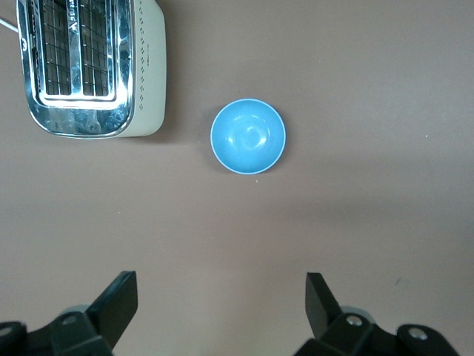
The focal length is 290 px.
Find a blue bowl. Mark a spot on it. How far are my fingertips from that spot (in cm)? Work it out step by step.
Where the fingertips would meet: at (221, 289), depth ≈ 16.4 cm
Blue bowl: at (247, 131), depth ≈ 56.5 cm
Ahead = object depth - fingertip depth = 56.5 - 16.4 = 40.1 cm
Right of the fingertips ≈ 2.7 cm
Down from the fingertips ≈ -15.9 cm
Straight-line distance = sqrt(ahead^2 + right^2 + down^2) = sqrt(40.1^2 + 2.7^2 + (-15.9)^2) = 43.2 cm
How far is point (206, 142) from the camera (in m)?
0.58
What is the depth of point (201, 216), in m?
0.60
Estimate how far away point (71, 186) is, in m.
0.60
